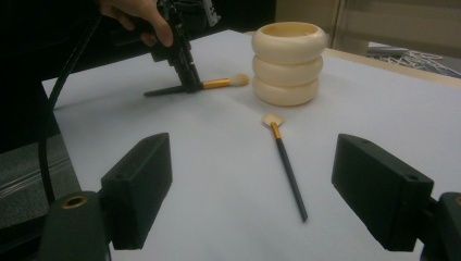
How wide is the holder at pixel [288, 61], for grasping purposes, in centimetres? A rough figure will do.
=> 10 cm
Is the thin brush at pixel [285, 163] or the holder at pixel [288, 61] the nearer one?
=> The thin brush
